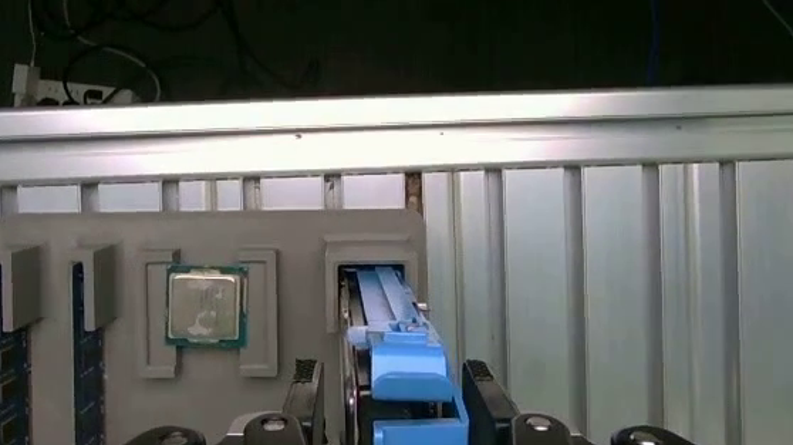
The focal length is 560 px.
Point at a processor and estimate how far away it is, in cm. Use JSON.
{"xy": [205, 307], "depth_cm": 25.6}
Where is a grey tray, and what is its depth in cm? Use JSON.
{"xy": [294, 245], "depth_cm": 26.9}
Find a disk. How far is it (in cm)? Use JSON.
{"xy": [410, 421], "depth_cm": 11.9}
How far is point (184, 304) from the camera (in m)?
0.256
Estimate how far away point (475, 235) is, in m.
0.280
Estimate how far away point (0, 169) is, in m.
0.273
